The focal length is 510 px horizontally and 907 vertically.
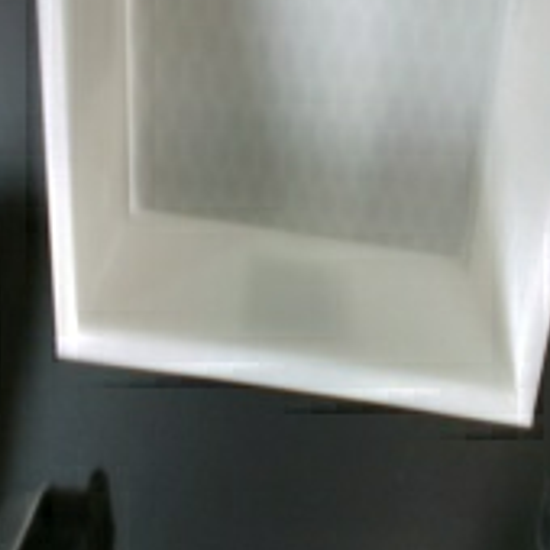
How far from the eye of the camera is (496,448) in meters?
0.17

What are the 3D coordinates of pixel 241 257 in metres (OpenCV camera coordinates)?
(-0.009, -0.003, 0.139)

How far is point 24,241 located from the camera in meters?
0.15

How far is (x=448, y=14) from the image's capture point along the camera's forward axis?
0.13 meters

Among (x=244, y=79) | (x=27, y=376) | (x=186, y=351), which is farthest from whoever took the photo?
(x=27, y=376)

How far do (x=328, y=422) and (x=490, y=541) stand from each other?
62 millimetres

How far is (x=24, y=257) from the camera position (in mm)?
156

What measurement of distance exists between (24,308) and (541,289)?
14.5 cm

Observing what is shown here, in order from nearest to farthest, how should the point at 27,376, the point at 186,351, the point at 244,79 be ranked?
the point at 186,351 → the point at 244,79 → the point at 27,376

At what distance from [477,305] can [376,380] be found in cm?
3.8

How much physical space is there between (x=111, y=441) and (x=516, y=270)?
126mm

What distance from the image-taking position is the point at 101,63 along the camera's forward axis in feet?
0.41

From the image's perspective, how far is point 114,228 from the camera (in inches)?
5.39

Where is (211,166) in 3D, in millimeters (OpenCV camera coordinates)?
(-18, -17, 143)

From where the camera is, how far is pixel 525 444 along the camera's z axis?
0.543ft

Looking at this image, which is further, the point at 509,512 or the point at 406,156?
the point at 509,512

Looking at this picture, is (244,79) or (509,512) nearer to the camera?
(244,79)

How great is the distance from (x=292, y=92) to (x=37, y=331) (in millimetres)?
91

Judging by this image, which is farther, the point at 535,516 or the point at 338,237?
the point at 535,516

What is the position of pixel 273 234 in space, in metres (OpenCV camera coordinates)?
(0.000, -0.007, 0.147)

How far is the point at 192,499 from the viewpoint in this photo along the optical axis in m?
0.18

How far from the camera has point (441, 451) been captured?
0.17 meters

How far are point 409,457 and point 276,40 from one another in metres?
0.09
